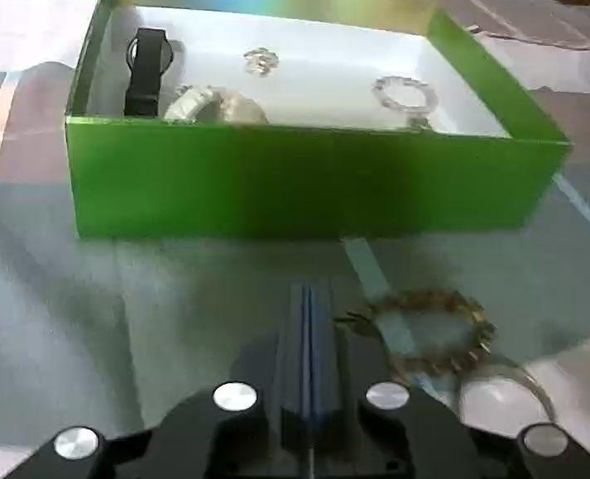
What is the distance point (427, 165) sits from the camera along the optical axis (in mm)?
250

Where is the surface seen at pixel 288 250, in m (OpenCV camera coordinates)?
(-0.003, 0.006, 0.267)

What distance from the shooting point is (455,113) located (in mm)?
379

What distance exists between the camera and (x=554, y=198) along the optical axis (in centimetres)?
35.4

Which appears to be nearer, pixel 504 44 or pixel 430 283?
pixel 430 283

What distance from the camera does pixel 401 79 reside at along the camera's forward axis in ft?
1.360

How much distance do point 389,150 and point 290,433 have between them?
0.178 meters

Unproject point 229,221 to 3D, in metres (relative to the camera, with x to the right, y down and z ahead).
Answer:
(-0.032, -0.009, 0.252)

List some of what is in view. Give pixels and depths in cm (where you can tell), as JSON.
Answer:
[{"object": "clear beaded bracelet", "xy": [405, 98]}, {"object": "black watch", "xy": [146, 73], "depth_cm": 29.4}, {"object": "green box", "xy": [306, 180], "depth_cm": 24.0}, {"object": "pale chunky bracelet", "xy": [219, 98]}]

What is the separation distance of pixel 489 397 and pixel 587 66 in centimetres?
57.2

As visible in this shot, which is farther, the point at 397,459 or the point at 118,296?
the point at 118,296

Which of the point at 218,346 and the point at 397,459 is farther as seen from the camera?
the point at 218,346

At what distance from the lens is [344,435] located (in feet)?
0.264

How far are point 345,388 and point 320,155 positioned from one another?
0.502 feet

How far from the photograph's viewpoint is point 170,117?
0.886 ft

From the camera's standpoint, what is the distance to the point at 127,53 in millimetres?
310

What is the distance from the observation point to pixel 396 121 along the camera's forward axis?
0.374 meters
